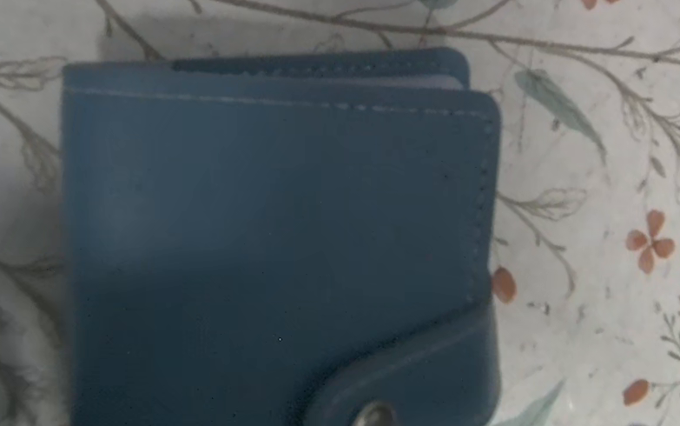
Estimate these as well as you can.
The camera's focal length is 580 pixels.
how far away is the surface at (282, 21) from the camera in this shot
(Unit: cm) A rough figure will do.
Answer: 11
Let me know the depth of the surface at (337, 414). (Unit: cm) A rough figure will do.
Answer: 10
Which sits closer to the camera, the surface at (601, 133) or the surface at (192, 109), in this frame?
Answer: surface at (192, 109)
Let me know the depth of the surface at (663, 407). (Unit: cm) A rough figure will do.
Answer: 16
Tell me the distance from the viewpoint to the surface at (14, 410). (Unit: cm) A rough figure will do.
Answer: 11
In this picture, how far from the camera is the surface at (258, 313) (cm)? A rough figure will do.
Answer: 9
